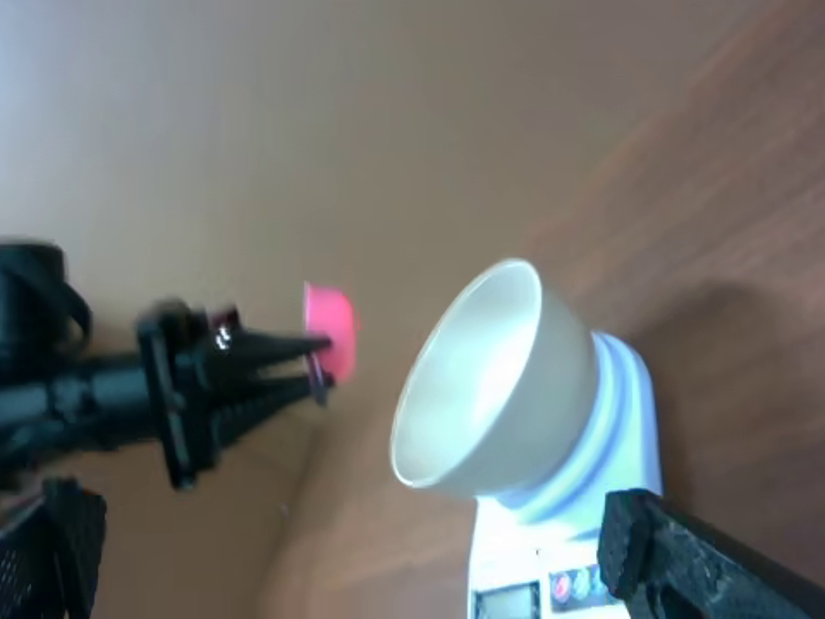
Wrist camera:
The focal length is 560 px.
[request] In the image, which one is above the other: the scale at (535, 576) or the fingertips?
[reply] In the image, the fingertips are above the scale at (535, 576).
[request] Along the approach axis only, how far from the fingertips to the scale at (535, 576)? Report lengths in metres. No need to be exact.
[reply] 0.16 metres in the pointing direction.
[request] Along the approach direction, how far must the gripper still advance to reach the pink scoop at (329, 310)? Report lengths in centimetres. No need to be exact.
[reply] 26 centimetres ahead.
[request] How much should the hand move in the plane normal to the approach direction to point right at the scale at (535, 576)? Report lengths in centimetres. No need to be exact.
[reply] Shift 11 centimetres right and 21 centimetres down.
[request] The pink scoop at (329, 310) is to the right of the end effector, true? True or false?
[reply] false
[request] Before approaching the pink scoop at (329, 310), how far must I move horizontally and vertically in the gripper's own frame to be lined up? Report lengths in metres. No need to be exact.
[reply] You'd move 0.02 metres left and 0.08 metres down.
